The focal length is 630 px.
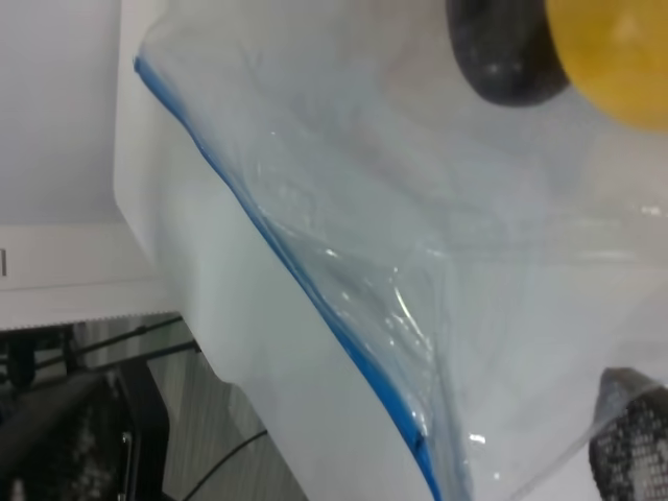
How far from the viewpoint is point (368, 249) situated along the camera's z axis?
1.100ft

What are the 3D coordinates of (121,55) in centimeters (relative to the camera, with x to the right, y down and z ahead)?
(-25.2, -22.9, 75.2)

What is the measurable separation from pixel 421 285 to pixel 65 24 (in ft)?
2.085

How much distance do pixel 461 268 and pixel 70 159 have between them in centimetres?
76.7

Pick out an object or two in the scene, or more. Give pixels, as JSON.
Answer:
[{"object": "strip", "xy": [303, 282]}, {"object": "pear", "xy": [617, 52]}]

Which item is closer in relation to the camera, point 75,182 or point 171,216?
point 171,216

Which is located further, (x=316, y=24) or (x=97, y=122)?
(x=97, y=122)

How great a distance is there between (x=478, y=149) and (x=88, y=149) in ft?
2.480

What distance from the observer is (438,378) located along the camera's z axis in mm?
294

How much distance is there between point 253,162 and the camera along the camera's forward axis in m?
0.433

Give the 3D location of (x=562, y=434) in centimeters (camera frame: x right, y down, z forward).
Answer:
(8.5, 6.9, 24.1)

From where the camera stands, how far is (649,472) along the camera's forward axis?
110 millimetres

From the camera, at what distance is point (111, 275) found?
1.417 m

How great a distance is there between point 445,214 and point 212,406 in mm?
1856

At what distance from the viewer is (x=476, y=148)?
0.891 ft

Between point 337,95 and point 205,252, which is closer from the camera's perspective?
point 337,95

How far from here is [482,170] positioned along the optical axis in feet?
0.883

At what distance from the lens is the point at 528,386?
25.2cm
